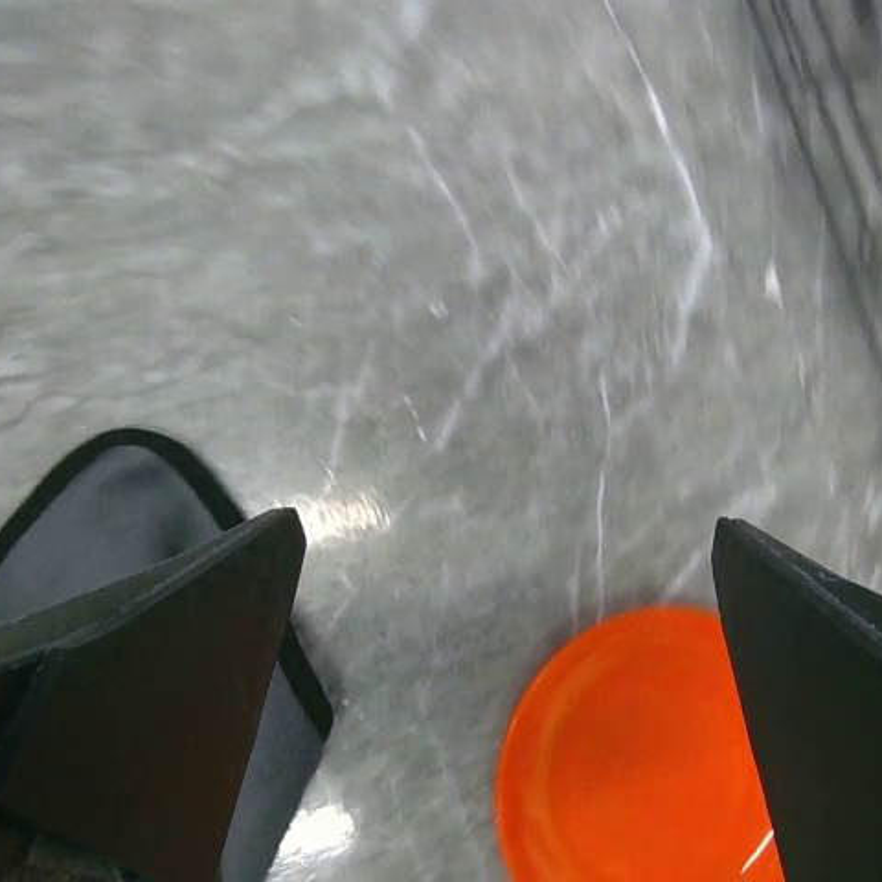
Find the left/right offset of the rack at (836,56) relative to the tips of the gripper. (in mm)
177mm to the right
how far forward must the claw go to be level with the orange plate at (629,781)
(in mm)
6mm
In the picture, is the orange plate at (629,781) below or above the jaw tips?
below
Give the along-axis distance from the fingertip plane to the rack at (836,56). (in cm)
35.8cm
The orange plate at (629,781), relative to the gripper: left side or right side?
right
